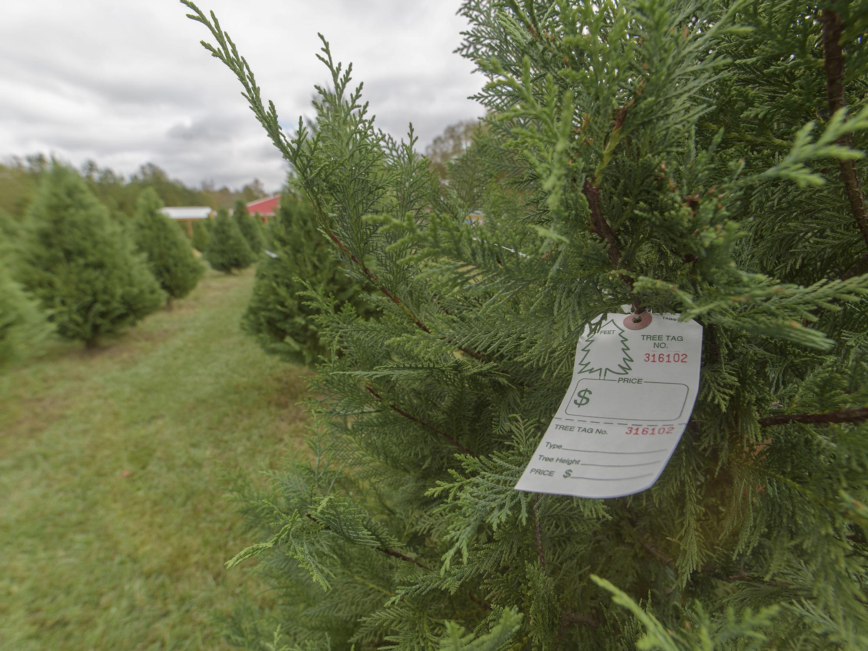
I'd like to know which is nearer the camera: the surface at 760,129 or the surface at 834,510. The surface at 834,510.
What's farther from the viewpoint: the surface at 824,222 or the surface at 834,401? The surface at 824,222.
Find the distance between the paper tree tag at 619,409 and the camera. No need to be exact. 254 millimeters.
